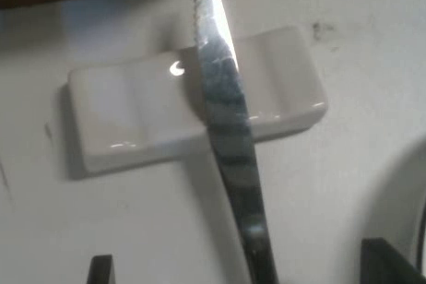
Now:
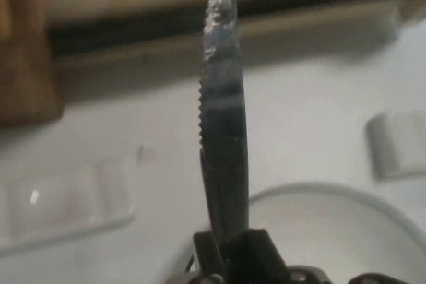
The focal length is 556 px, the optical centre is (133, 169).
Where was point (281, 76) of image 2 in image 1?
out of view
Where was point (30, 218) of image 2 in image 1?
[166, 112]
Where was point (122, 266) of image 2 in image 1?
[302, 193]
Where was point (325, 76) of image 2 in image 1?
out of view
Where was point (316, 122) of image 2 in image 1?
out of view
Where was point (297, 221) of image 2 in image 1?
out of view
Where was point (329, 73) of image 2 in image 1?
out of view
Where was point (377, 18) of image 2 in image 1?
out of view
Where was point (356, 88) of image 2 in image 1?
out of view
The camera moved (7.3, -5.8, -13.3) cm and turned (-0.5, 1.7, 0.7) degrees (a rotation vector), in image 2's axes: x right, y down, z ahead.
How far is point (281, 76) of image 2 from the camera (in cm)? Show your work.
Match in image 1: out of view, so can't triangulate
Depth ≈ 41.6 cm
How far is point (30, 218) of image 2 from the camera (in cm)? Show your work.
Match in image 1: (166, 112)
Lens distortion: small
Without the rotation = (166, 112) rotated by (0.5, -1.7, -0.7) degrees = (149, 107)
Shift in x = 149 - 30 = 119 px
Pixels from centre = 149 - 133 = 16 px
Depth = (focal length · move right - pixels from centre · move ahead) / shift = (556 · 7.3 - 16 · (-13.3)) / 119 = (4058.8 - (-212.8)) / 119 = 4271.6 / 119 = 35.9 cm
